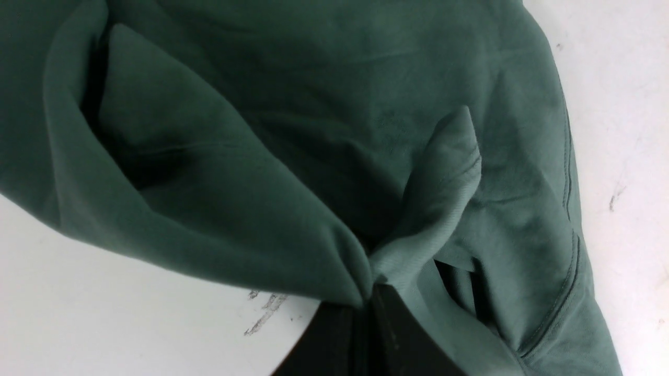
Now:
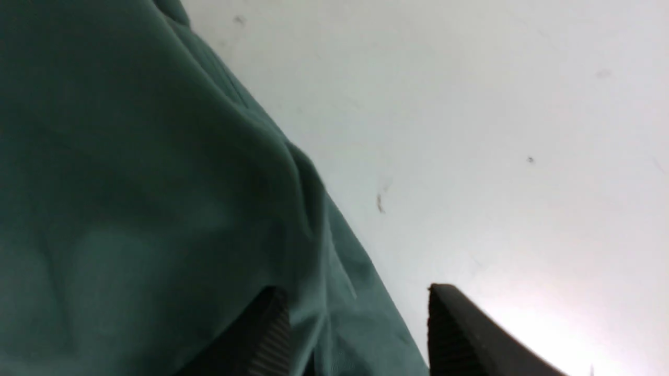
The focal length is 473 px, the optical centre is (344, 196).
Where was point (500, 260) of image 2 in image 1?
out of view
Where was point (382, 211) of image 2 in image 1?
[610, 209]
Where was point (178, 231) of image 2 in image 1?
[498, 170]
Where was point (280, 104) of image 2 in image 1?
[570, 112]
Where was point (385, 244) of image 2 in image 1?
[604, 234]
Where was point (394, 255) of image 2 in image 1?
[607, 244]
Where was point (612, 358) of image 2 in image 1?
out of view
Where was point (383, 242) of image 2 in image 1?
[603, 232]
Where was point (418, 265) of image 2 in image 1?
[621, 258]
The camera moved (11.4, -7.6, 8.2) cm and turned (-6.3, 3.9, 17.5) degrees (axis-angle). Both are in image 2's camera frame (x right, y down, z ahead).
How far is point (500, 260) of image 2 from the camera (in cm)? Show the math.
Same point in image 1: out of view, so can't triangulate
Estimated depth ≈ 22.7 cm
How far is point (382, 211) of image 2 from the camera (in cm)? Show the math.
Same point in image 1: (610, 209)
Lens distortion: small
With the camera's turn undone = (610, 209) rotated by (6.3, -3.9, -17.5) degrees = (557, 84)
Shift in x = 557 − 382 = 175 px
Pixels from centre = 557 − 344 = 213 px
Depth = (focal length × move right − pixels from centre × move ahead) / shift = (473 × 11.4 − 213 × 8.2) / 175 = (5392.2 − 1746.6) / 175 = 3645.6 / 175 = 20.8 cm
